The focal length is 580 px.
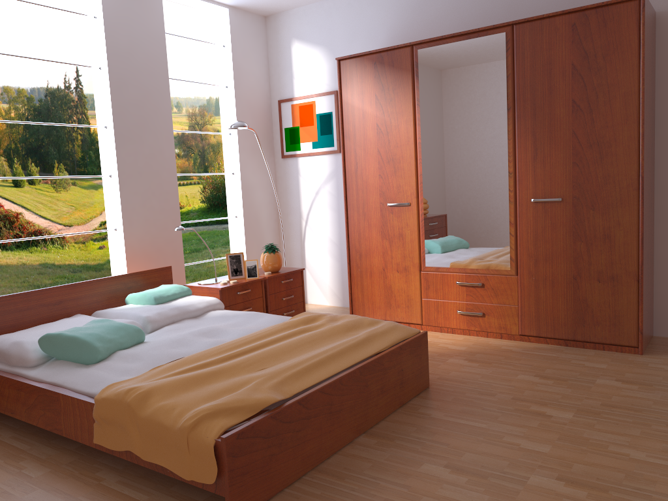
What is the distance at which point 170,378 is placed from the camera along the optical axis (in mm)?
2268

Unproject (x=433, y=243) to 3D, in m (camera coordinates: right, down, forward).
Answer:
(0.69, -0.05, 3.99)

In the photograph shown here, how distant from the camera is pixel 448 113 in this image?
3808mm

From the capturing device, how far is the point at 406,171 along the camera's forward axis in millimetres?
4044

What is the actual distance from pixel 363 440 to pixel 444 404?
53 centimetres

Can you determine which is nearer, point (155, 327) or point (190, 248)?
point (155, 327)

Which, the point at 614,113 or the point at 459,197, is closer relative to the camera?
the point at 614,113

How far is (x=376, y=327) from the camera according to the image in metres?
2.93

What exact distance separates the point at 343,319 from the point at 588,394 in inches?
49.6

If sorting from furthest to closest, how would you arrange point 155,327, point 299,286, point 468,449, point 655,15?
point 299,286 → point 655,15 → point 155,327 → point 468,449

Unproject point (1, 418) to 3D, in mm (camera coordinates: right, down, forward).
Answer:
(-1652, 835, 2876)

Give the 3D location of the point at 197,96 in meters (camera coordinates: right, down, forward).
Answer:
(-1.56, -1.75, 6.60)

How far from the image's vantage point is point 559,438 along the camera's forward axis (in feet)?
7.66

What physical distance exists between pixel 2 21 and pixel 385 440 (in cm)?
523

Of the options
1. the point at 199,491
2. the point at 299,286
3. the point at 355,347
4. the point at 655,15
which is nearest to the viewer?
the point at 199,491

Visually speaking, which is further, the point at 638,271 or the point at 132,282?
the point at 132,282

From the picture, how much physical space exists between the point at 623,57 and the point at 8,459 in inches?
142

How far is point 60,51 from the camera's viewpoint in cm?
569

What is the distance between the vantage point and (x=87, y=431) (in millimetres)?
2273

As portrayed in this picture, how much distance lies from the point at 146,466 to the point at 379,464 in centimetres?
86

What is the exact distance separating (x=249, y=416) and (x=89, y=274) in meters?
4.61

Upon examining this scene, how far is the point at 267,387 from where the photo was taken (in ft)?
7.03

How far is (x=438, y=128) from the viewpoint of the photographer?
387 centimetres
